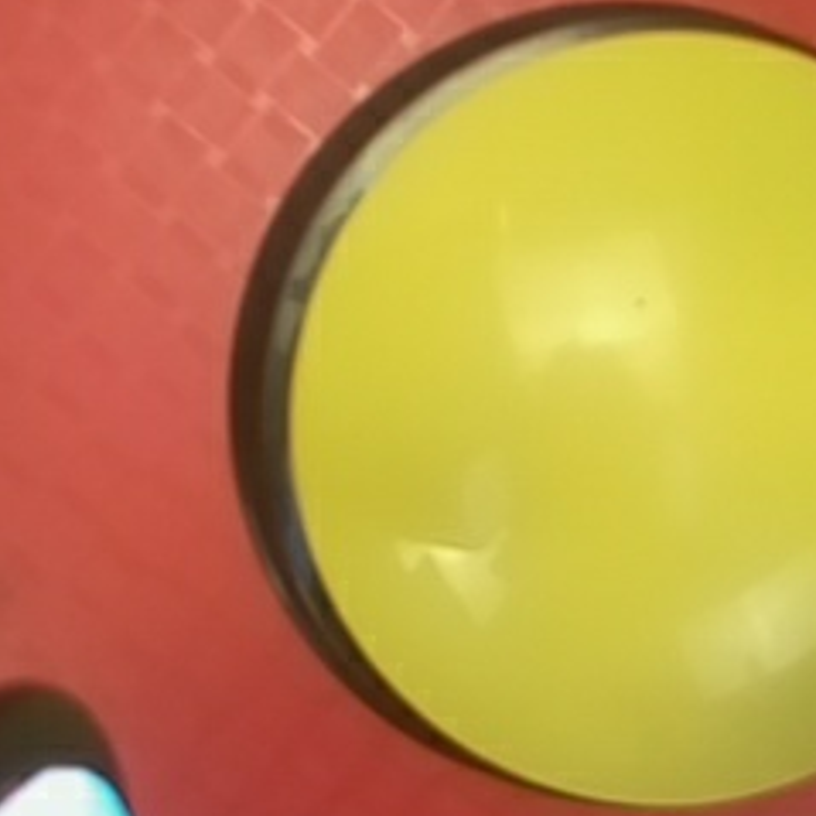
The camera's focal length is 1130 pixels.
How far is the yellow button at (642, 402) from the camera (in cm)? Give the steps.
Actual size ≈ 7.2 cm
Edge pixels: (495, 772), (786, 43)
Size in pixels = √((786 - 495)² + (772 - 43)²) = 785 px
Distance from the camera = focal length · actual size / size in pixels = 1130 · 7.2 / 785 = 10.4 cm
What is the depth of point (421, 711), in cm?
10.1
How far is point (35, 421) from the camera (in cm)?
12.9
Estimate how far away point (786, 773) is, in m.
0.107
